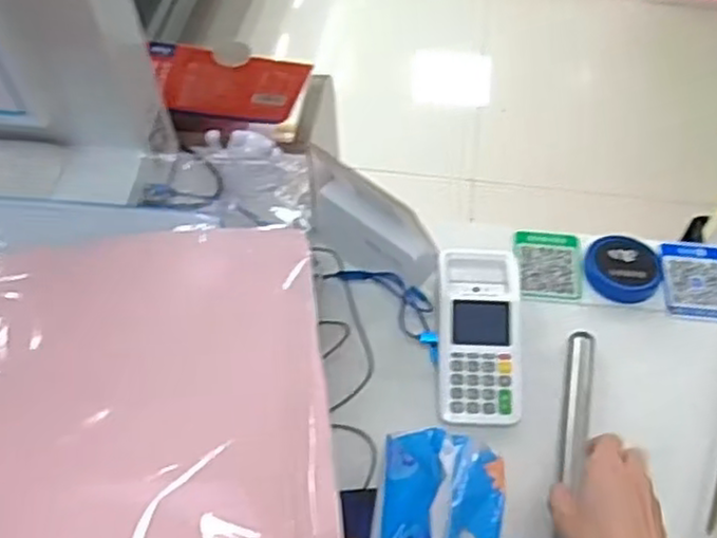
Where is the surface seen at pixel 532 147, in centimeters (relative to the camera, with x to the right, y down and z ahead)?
(62.8, -43.8, 268.3)

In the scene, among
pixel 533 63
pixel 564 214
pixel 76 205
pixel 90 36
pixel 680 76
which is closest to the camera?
pixel 90 36

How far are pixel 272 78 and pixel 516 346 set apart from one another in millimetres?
318

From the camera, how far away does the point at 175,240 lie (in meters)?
0.542

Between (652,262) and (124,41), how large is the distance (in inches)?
20.41

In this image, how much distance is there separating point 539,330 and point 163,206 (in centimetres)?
36.5

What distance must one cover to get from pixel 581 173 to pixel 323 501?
88.39 inches

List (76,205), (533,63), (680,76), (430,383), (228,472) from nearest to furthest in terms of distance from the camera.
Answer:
(228,472)
(76,205)
(430,383)
(680,76)
(533,63)

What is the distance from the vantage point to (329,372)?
0.685m

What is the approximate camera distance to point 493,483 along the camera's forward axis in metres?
0.600

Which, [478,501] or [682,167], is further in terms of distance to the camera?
[682,167]

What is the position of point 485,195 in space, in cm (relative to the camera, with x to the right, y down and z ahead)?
(28.7, -16.7, 168.9)

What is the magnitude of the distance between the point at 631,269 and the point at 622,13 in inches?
66.02

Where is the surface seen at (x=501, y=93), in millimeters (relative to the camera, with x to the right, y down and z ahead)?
(523, -642, 2735)

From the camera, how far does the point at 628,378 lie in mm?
696

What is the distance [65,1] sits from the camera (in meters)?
0.463

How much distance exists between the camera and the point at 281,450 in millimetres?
441

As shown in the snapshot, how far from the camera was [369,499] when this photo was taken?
0.624 m

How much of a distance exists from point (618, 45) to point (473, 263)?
1739mm

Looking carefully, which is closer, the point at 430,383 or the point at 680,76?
the point at 430,383

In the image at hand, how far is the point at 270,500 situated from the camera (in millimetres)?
433

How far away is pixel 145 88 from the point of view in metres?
0.577

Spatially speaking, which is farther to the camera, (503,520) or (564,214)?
(564,214)
